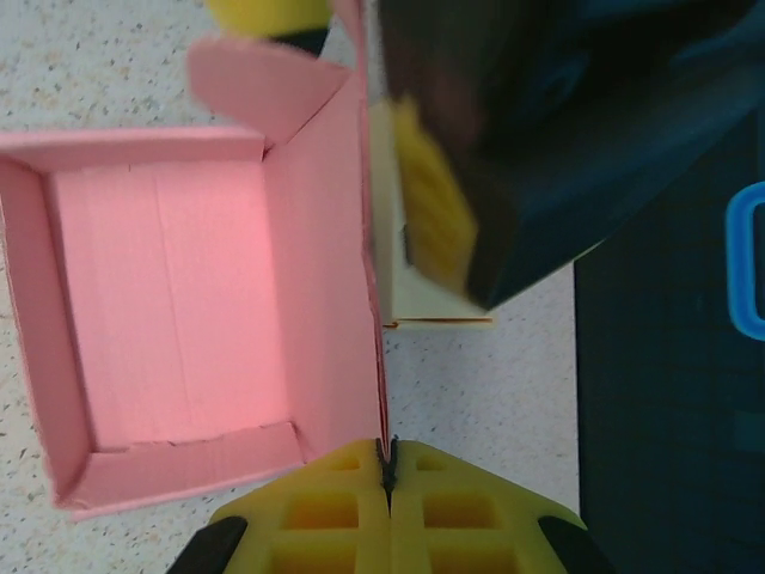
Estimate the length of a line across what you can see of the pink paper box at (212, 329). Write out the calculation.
True size ~ 16.0 cm
Endpoints: (177, 130), (239, 483)
Size in pixels = sqrt((239 - 177)**2 + (483 - 130)**2) = 358 px
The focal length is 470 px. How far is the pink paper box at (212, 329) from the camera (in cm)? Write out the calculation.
Depth = focal length * true size / size in pixels = 470 * 16.0 / 358 = 21.0 cm
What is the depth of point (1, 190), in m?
0.18
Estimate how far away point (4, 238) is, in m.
0.18
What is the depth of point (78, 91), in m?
0.23
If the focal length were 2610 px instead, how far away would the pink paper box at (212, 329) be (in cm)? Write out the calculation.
Depth = focal length * true size / size in pixels = 2610 * 16.0 / 358 = 116.6 cm
